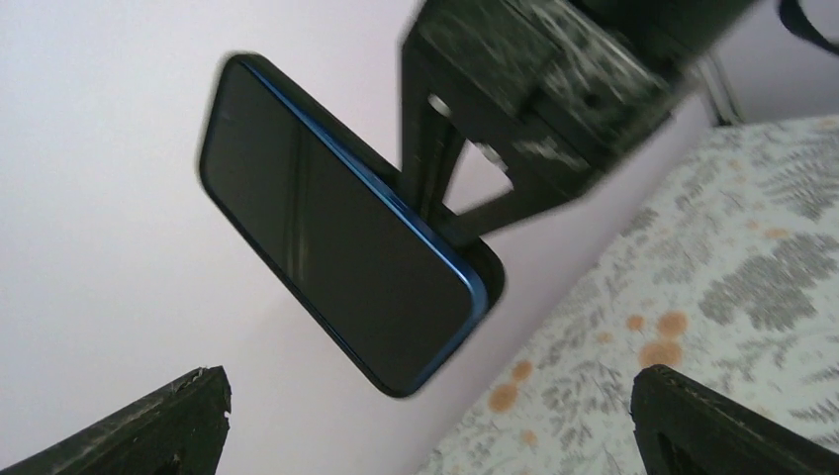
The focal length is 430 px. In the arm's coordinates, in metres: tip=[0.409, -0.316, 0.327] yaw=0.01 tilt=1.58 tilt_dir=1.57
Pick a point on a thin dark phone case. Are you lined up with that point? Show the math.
Thin dark phone case: pixel (485, 262)
Where the gripper would land, going straight down: below the image
Offset right in the image ≈ 0.017 m
Offset up in the image ≈ 0.057 m
Image right, in the arm's axes = (cos(yaw), sin(yaw)) = (cos(0.01), sin(0.01)) = (1.000, 0.010)
Image up, in the arm's axes = (-sin(yaw), cos(yaw)) = (-0.010, 1.000)
Move = offset right × image right + offset up × image up = 0.017 × (1.000, 0.010) + 0.057 × (-0.010, 1.000) = (0.016, 0.057) m
Goal = tip + move = (0.409, -0.316) + (0.016, 0.057) = (0.425, -0.259) m
Distance to move = √(0.016² + 0.057²) = 0.059 m
Lined up (within 0.02 m)? 0.059 ≥ 0.02, so no
